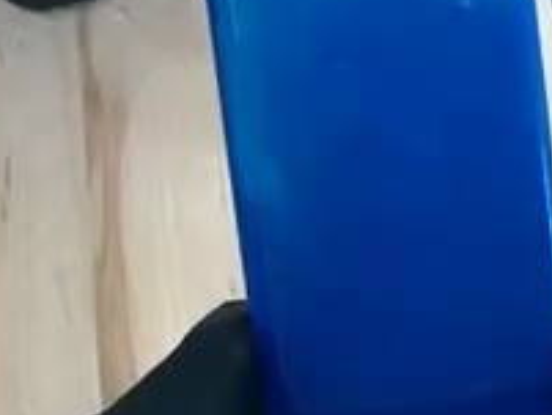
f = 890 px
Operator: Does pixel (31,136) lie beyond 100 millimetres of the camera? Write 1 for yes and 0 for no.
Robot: 1
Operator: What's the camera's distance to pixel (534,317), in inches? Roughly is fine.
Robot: I'd say 4 inches.
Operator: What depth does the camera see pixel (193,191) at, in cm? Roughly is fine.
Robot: Roughly 27 centimetres from the viewpoint.
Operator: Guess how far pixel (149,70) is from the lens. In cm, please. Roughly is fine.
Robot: 28 centimetres from the camera.
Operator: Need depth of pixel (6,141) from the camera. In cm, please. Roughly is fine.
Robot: Roughly 25 centimetres.
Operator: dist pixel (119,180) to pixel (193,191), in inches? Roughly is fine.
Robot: Somewhere around 1 inch.
